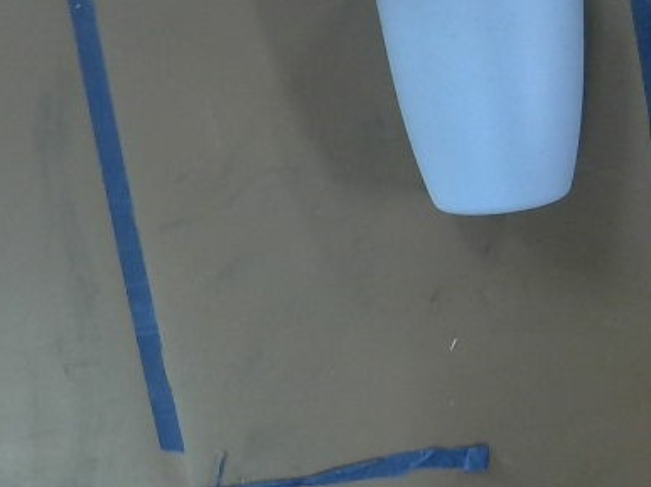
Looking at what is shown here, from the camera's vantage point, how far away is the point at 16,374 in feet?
1.09

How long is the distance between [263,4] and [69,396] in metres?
0.19

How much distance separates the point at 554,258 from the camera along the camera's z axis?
1.142 feet

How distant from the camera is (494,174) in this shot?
288 mm

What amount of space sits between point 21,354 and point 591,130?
266 millimetres

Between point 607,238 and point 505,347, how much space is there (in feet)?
0.22

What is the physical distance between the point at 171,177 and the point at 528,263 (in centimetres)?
16.1

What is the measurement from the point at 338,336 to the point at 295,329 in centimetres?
1.9

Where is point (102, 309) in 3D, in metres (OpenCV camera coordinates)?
(-0.096, 0.028, 0.333)

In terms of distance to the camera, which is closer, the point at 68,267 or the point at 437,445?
the point at 68,267

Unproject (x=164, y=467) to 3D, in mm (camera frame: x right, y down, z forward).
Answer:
(-70, 98, 342)

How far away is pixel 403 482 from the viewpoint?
0.35 m

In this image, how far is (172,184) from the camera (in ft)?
1.08

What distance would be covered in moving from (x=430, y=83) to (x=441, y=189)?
4.1cm

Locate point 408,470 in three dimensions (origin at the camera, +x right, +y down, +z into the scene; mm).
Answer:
(37, 102, 351)

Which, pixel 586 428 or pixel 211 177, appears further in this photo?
pixel 586 428

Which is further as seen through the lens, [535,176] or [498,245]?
[498,245]

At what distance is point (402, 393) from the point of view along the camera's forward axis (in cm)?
34.8

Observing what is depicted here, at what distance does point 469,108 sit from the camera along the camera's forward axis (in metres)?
0.28

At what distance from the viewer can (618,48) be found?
342 mm

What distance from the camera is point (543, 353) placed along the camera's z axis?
351 millimetres

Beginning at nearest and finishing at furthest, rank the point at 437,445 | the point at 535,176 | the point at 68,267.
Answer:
the point at 535,176 → the point at 68,267 → the point at 437,445

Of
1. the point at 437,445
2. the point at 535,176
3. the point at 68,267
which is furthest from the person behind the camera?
the point at 437,445
